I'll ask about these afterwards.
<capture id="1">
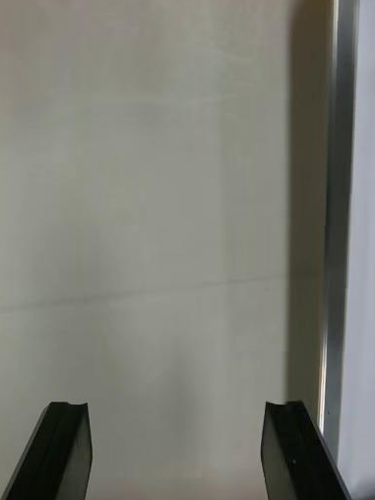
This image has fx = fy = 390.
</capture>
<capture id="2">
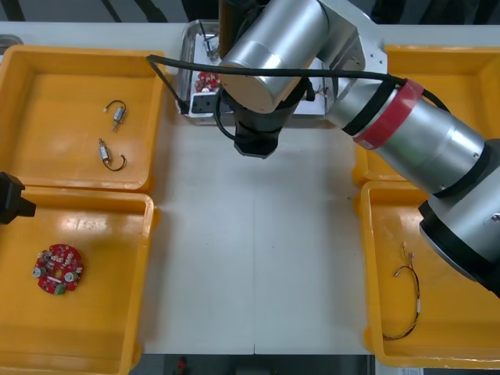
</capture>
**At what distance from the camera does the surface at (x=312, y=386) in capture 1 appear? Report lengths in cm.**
About 23.4 cm.

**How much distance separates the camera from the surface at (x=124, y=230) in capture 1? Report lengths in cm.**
About 18.9 cm.

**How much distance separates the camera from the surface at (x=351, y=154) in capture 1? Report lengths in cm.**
About 19.1 cm.

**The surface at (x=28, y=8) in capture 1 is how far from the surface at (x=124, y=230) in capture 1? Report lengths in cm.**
About 10.5 cm.

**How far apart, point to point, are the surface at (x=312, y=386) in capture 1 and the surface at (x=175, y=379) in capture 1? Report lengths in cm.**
About 8.2 cm.

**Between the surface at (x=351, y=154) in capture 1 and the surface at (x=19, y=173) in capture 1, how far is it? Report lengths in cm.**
About 15.9 cm.

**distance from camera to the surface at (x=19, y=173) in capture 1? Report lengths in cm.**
About 17.4 cm.

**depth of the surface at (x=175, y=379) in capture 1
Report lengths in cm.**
About 21.9 cm.

